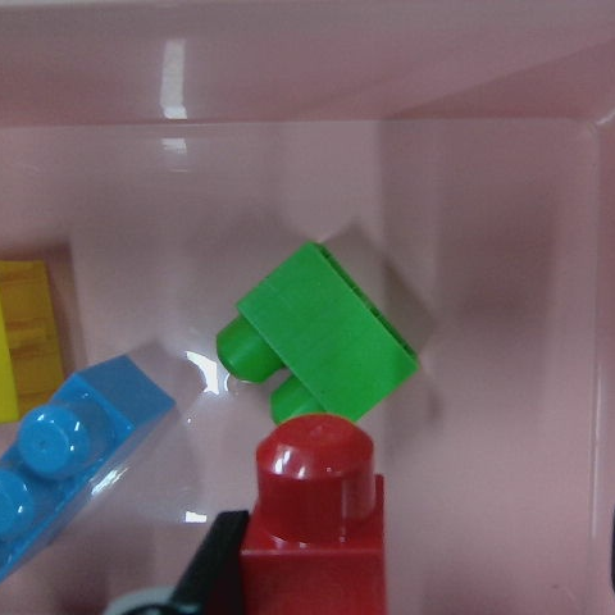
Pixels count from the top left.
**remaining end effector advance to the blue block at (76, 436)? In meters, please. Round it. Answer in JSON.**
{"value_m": 0.05}

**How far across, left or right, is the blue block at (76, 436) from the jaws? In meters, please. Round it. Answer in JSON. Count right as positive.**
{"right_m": -0.12}

